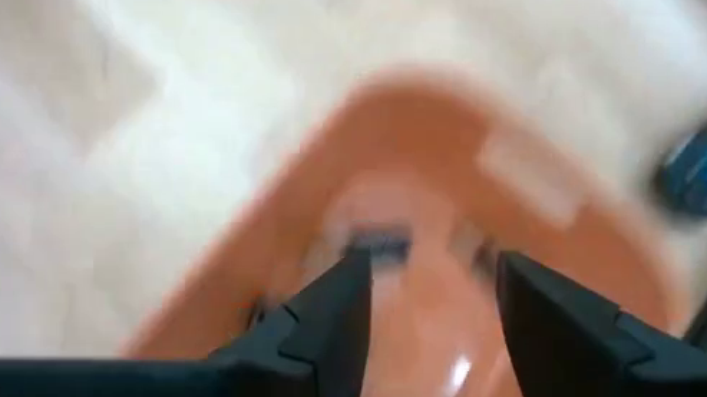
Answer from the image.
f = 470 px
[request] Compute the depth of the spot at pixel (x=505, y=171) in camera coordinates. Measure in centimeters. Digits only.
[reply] 23.7
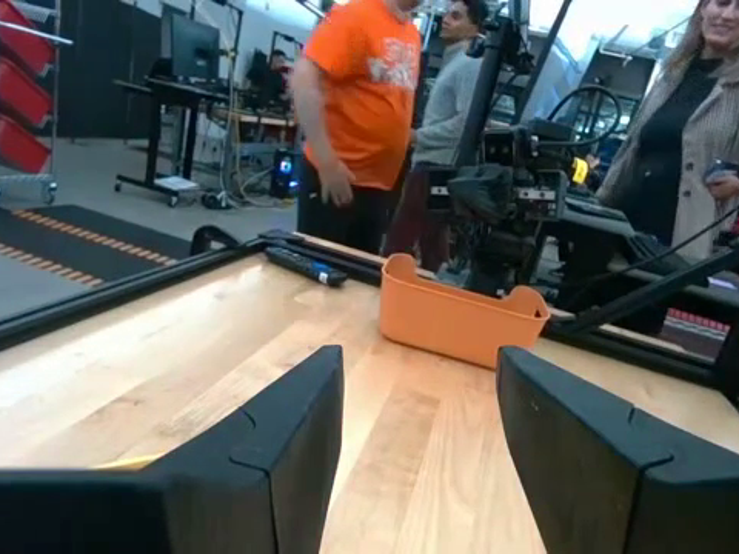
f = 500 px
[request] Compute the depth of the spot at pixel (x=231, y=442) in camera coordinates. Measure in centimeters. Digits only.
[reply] 6.4
